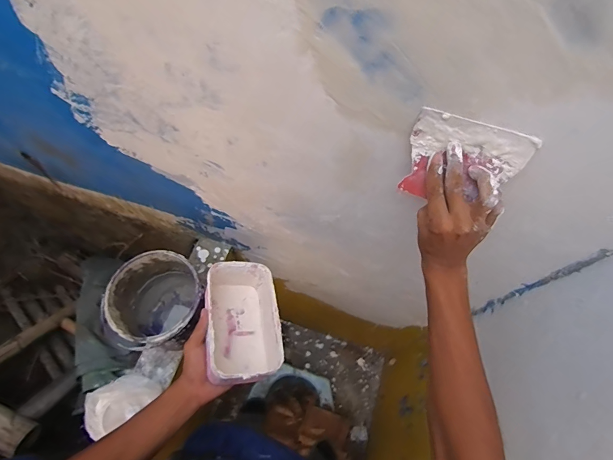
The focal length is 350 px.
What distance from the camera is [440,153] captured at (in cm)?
39.7

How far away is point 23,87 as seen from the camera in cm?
57.5

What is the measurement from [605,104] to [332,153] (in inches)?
11.59

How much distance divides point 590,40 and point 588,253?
35.1cm

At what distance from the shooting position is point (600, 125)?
0.322 m

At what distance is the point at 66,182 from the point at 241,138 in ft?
2.180

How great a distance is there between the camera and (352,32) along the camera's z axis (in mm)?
324

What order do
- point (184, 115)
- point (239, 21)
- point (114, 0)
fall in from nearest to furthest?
point (239, 21) → point (114, 0) → point (184, 115)

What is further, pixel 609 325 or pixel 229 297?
pixel 229 297

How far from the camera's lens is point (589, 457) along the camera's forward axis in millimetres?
422

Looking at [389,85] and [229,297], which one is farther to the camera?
[229,297]

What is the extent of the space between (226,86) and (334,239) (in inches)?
14.89

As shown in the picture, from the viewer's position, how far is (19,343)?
105.8 centimetres

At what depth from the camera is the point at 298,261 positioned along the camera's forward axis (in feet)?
2.938

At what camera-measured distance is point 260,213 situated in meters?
0.728

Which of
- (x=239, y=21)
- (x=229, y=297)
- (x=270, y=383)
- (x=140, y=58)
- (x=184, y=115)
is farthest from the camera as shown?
(x=270, y=383)

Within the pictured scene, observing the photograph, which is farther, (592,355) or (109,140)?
(109,140)

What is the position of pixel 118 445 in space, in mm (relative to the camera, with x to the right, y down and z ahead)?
(-255, 293, 469)

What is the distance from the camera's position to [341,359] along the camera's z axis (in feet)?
5.173

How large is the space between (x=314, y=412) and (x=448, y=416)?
1225 mm

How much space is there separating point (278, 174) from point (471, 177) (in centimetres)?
30.7

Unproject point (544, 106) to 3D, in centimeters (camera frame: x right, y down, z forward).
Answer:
(22.5, -11.7, 32.6)

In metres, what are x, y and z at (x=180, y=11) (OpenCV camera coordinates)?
(-0.133, -0.231, 0.366)
